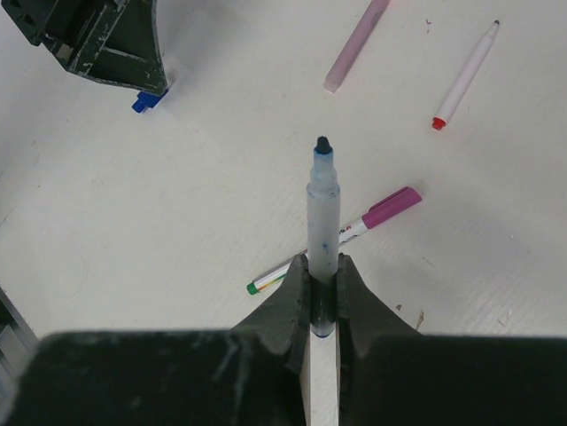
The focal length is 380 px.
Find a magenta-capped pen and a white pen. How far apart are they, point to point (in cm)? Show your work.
Magenta-capped pen: pixel (405, 197), depth ≈ 25.9 cm
White pen: pixel (446, 108), depth ≈ 26.4 cm
Offset across the image ≈ 6.9 cm
Depth offset = 26.4 − 25.9 = 0.5 cm
Straight-line distance = √(offset across the image² + depth offset²) = √(6.9² + 0.5²) = 6.9 cm
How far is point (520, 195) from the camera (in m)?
0.247
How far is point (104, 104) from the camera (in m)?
0.361
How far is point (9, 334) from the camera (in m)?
0.353
